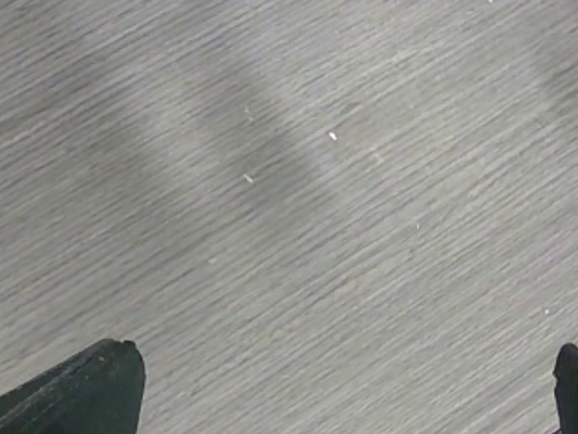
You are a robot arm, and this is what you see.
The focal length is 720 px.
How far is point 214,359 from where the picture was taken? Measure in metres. Maybe 0.272 metres.
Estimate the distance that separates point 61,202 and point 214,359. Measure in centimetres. About 7.9 centimetres.
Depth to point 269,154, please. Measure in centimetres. 26.3 centimetres or so.
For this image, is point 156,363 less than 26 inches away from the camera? yes
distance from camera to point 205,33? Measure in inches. About 9.9 inches from the camera.
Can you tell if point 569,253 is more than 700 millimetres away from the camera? no
